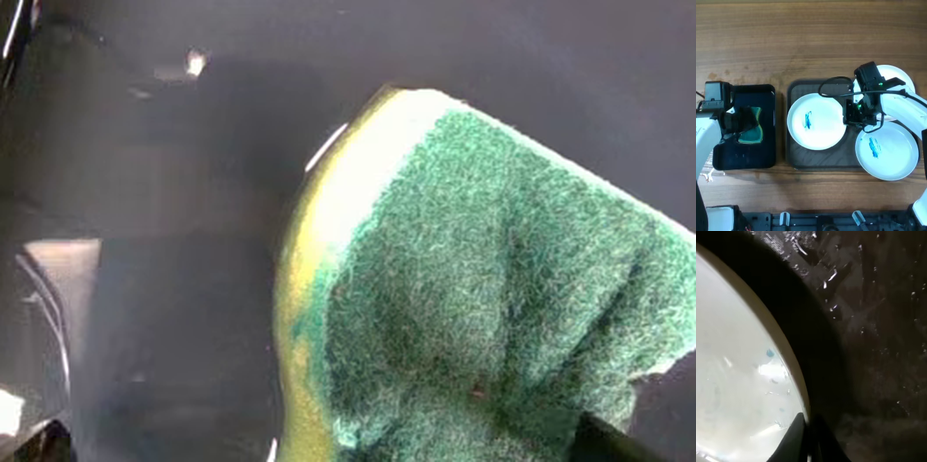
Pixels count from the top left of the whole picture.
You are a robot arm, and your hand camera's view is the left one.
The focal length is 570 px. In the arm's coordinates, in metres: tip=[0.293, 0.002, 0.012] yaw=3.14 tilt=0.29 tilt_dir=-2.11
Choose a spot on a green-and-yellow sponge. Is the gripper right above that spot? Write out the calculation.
Green-and-yellow sponge: pixel (498, 319)
Where the gripper would land: (317, 450)
Offset right in the picture ~ 0.026 m
Offset up in the picture ~ 0.026 m
Picture right, in the arm's axes = (cos(yaw), sin(yaw)) = (cos(3.14), sin(3.14)) = (-1.000, 0.002)
Picture up, in the arm's axes = (-sin(yaw), cos(yaw)) = (-0.002, -1.000)
Move = offset right * picture right + offset up * picture up = 0.026 * (-1.000, 0.002) + 0.026 * (-0.002, -1.000) = (-0.026, -0.026) m
Target = tip + move = (0.293, 0.002) + (-0.026, -0.026) = (0.267, -0.024) m
Length of the move = sqrt((-0.026)**2 + (-0.026)**2) = 0.037 m
Lined up (within 0.02 m)? 0.037 >= 0.02, so no
